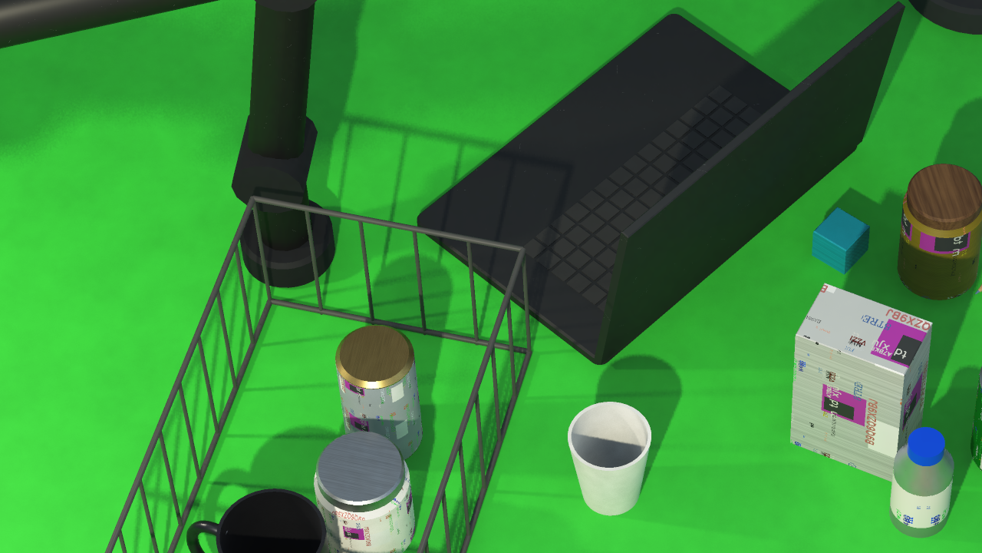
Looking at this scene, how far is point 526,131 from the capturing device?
116.45 inches

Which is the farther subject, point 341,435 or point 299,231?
point 299,231

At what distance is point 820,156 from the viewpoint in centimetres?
287.0

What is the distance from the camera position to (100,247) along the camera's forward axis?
2913 mm

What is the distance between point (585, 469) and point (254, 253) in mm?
396

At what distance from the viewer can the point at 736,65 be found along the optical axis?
9.827 ft

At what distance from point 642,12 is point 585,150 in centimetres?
18.7

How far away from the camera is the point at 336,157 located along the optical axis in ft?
9.73

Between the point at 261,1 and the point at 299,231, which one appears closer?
the point at 261,1

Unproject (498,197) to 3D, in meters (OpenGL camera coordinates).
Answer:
(0.007, 0.072, -2.912)

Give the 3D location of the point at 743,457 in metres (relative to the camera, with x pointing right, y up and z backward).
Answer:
(0.215, -0.154, -2.741)

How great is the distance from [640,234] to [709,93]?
37.8 centimetres

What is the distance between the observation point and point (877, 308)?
263.6 cm

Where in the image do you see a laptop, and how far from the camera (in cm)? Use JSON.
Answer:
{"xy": [640, 157], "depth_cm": 293.3}

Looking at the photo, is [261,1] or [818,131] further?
[818,131]

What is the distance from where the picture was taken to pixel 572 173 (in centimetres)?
292.5

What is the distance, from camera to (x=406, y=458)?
2.75m

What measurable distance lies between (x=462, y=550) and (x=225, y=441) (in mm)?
240
